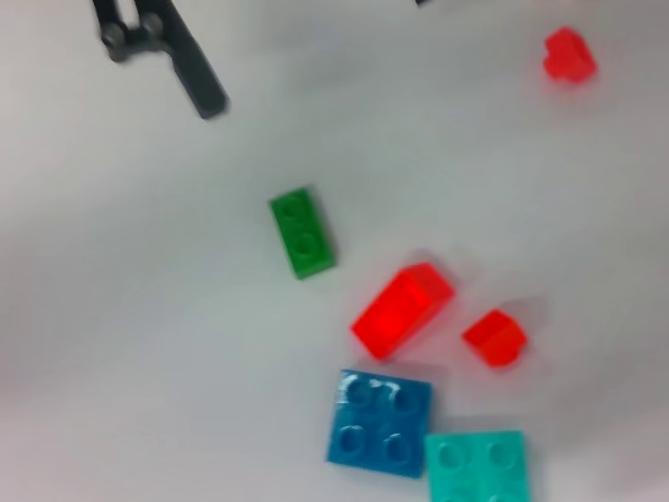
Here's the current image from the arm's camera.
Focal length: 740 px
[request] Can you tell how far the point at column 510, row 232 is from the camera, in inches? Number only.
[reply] 10.6
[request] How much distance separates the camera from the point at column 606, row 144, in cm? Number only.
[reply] 27.4
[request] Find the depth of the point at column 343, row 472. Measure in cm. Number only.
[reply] 25.3
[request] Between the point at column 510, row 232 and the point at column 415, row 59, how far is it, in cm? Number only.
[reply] 8.2
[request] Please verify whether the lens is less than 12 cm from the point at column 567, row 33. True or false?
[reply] False
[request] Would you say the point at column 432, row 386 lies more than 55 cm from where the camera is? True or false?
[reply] False
